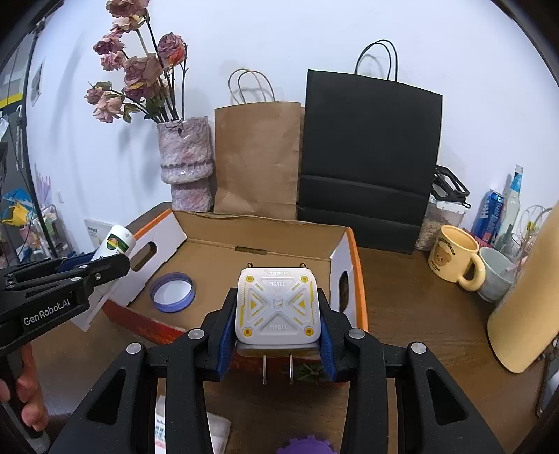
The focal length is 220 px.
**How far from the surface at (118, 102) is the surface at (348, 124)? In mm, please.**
~470 mm.

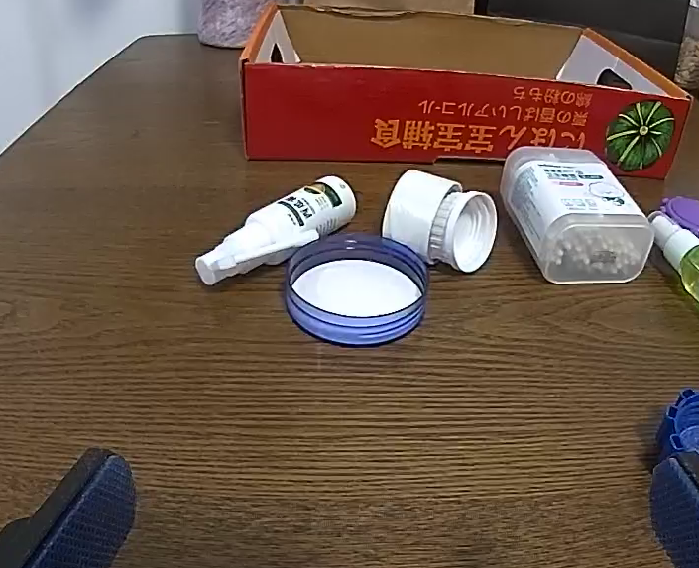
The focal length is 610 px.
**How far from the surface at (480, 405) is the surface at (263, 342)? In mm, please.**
~96 mm.

